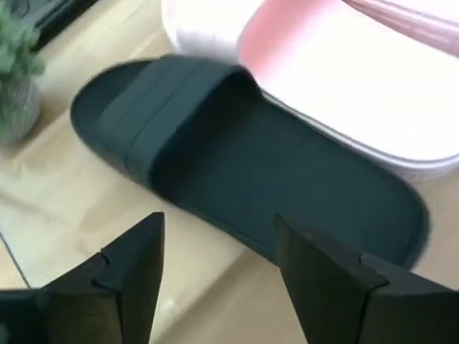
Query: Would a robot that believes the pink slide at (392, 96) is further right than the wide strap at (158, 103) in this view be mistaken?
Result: no
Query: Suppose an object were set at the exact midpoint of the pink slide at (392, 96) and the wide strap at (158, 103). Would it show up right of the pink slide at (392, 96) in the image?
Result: no
